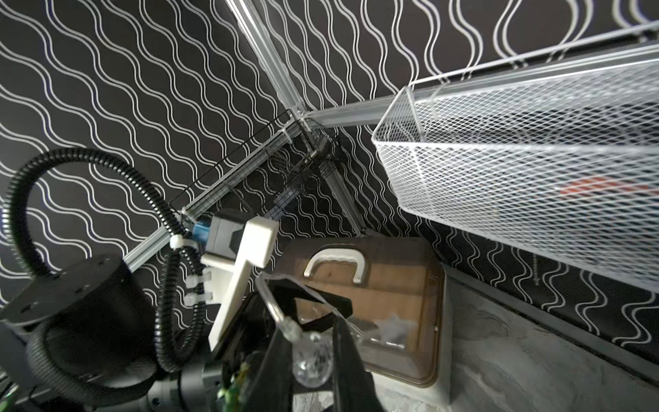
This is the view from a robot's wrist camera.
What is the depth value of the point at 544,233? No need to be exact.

19cm.

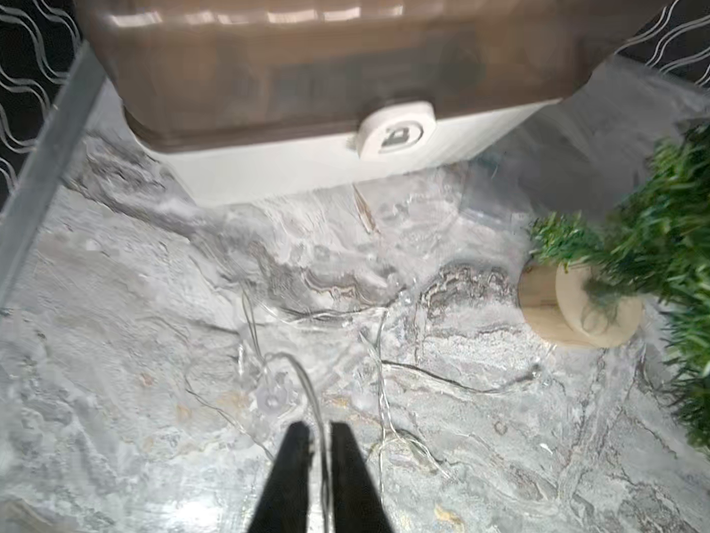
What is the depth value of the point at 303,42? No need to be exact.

15cm.

